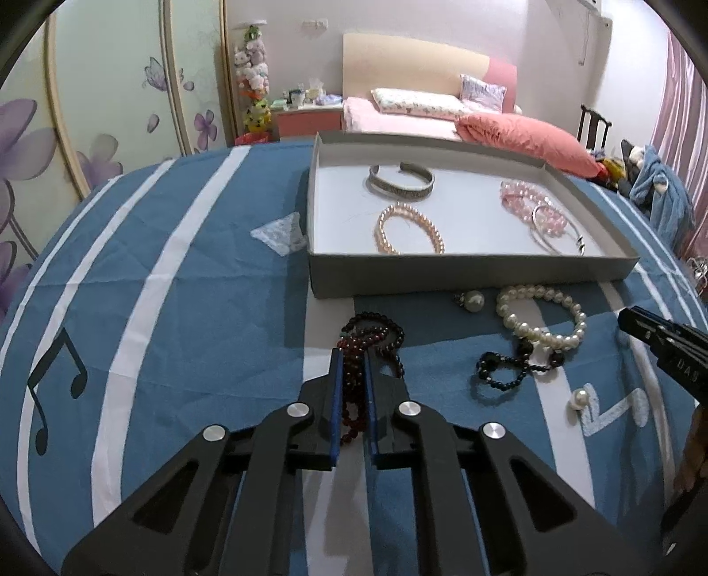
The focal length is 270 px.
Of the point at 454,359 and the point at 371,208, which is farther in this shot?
the point at 371,208

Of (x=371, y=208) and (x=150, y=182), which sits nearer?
(x=371, y=208)

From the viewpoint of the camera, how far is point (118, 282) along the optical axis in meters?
0.162

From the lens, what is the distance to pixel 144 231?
205mm

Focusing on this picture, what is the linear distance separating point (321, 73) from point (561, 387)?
2.241 meters

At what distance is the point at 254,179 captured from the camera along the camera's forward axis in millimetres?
260

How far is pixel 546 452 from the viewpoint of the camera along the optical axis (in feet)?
0.319

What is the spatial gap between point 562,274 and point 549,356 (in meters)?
0.069

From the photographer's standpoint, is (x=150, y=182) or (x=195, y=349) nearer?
(x=195, y=349)

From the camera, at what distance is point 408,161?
0.284m

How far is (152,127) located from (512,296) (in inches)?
55.49

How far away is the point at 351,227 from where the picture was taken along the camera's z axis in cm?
20.4

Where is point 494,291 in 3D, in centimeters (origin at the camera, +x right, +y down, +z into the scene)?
(9.6, 0.2, 16.8)

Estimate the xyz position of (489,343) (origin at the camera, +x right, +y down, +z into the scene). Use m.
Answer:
(0.079, 0.032, 0.142)

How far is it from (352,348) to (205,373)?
0.079 metres

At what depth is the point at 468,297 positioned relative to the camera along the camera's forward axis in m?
0.153

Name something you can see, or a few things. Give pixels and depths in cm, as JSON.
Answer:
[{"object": "dark beads", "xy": [372, 332], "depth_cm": 13.7}, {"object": "box", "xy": [469, 275], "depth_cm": 15.0}]

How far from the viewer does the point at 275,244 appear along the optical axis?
0.627 feet
